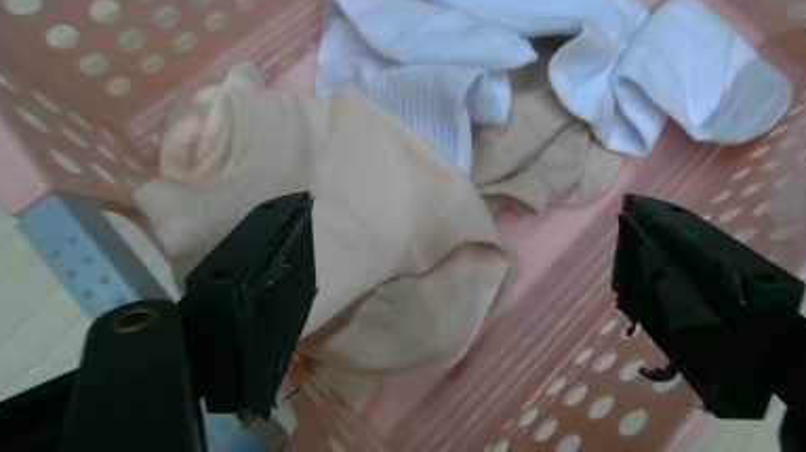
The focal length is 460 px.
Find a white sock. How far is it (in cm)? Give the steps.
Pixel: (693, 74)
Edge pixels: (636, 34), (750, 138)
Span in the image = sqrt((750 - 636)^2 + (138 - 34)^2) = 154 px
Real span ≈ 6.7 cm
Depth = focal length * real span / span in the image = 460 * 6.7 / 154 = 20.0 cm
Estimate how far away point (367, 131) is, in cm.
17.3
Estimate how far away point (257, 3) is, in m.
0.193
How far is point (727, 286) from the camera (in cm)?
6.9
